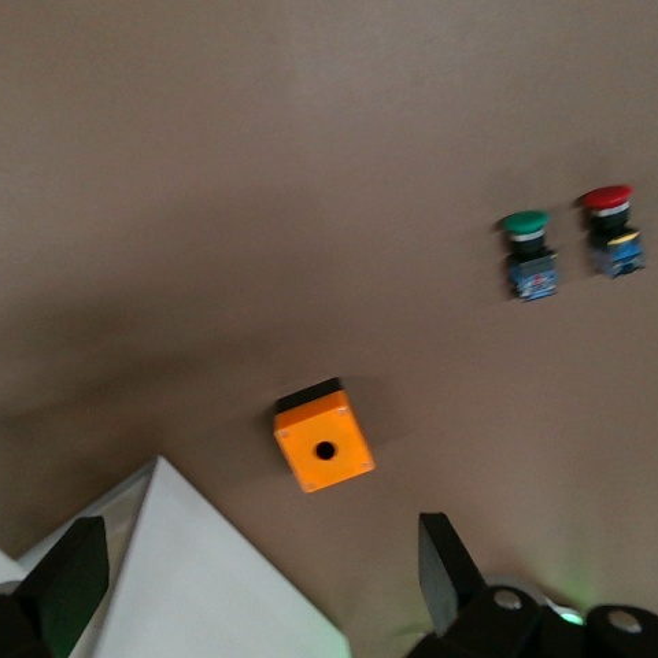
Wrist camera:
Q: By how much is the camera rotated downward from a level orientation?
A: 69°.
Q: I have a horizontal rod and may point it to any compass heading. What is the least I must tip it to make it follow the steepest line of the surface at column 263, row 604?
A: 86°.
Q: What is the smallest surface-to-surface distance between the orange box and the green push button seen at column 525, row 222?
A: 0.210 metres.
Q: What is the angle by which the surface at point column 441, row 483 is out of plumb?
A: 90°.
